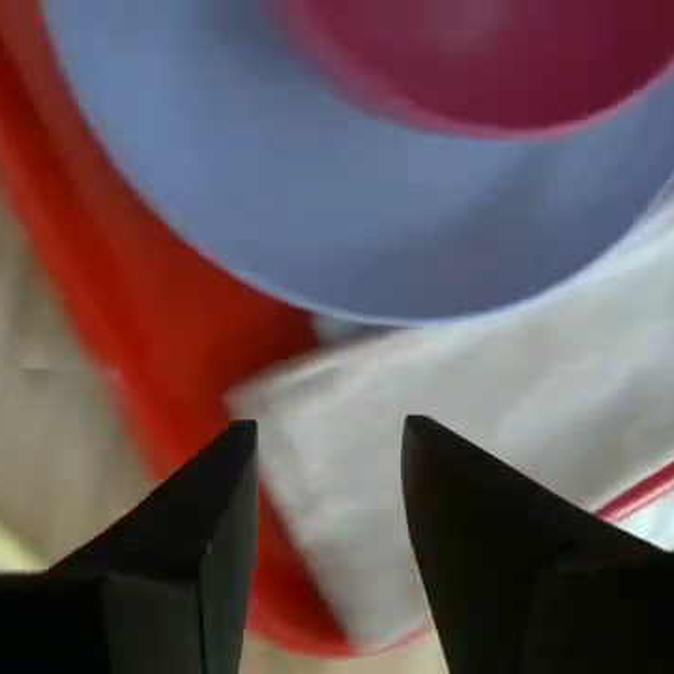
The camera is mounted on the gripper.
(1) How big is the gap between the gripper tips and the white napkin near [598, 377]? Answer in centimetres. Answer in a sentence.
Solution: The straight-line distance between the gripper tips and the white napkin is 20.8 centimeters.
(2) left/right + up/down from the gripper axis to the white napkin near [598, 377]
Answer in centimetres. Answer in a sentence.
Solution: The sideways and vertical offset from the gripper's axis to the white napkin near [598, 377] is 13.5 centimeters to the right and 5.4 centimeters down.
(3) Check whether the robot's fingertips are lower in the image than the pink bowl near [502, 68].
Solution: Yes.
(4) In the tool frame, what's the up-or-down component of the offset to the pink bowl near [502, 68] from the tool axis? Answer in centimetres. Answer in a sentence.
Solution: For the arm to point straight at the pink bowl, its up/down shift in the gripper's own frame is 7.0 centimeters up.
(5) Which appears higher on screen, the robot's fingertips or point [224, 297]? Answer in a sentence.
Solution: In the picture, point [224, 297] appears higher than the robot's fingertips.
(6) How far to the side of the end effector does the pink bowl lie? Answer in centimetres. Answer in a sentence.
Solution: The side-to-side move that centers the gripper on the pink bowl is 6.8 centimeters to the right.
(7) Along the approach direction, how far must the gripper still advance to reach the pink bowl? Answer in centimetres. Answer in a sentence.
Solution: Along the gripper's pointing direction, the pink bowl lies ahead of the fingertips by 12.7 centimeters.
